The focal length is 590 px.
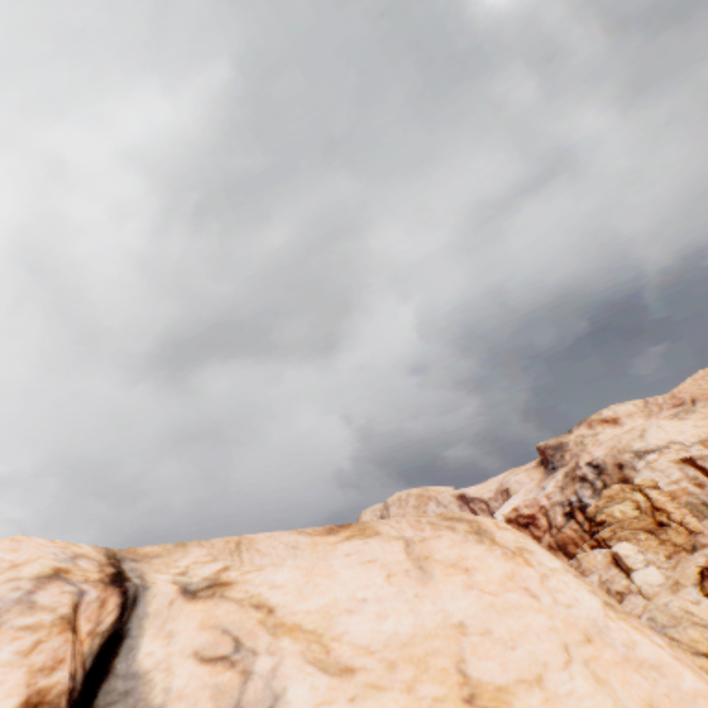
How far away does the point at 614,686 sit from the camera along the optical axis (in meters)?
6.82

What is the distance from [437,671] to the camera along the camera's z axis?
648 cm

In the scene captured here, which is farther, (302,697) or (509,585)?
(509,585)

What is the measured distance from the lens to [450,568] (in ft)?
28.5

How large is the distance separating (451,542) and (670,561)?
43450mm

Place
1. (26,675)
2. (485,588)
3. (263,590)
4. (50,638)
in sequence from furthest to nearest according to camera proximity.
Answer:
(485,588) > (263,590) > (50,638) > (26,675)

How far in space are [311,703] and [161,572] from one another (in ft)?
8.30

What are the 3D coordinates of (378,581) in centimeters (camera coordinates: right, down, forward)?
(27, 316, 793)

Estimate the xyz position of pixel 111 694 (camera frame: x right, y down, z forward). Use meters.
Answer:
(-2.48, 3.50, 5.46)

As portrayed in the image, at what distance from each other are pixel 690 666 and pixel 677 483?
47.7 m

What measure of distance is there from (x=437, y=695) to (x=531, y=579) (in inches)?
124

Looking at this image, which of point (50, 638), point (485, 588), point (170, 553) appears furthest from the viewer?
point (485, 588)

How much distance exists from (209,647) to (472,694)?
288 centimetres

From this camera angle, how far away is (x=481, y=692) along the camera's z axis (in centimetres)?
634

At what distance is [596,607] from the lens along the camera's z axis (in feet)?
27.7

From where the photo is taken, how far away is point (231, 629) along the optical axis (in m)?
6.47

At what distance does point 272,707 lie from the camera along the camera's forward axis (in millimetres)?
5674

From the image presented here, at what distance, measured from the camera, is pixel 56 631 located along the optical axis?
508cm

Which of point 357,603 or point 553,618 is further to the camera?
point 553,618

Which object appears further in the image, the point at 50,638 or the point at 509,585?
the point at 509,585

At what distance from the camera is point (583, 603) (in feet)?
27.8

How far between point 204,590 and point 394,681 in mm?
2463

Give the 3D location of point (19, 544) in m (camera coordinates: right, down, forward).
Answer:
(-3.83, 2.21, 6.10)
